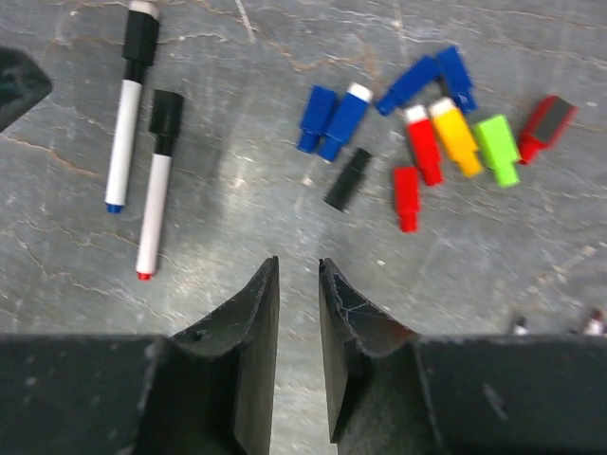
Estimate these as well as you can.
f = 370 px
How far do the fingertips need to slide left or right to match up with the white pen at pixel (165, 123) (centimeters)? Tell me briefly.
Roughly 7.0 centimeters left.
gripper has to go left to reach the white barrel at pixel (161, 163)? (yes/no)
yes
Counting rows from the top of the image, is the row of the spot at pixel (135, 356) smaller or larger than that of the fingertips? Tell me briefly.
The row number is larger for the spot at pixel (135, 356).
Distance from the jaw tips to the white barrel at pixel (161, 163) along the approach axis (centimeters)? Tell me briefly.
Close to 7.1 centimeters.
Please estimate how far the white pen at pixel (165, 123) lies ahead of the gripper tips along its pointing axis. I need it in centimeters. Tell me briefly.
Roughly 8.3 centimeters ahead of the tips.
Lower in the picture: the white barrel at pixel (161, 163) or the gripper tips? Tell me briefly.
In the picture, the gripper tips appear lower than the white barrel at pixel (161, 163).
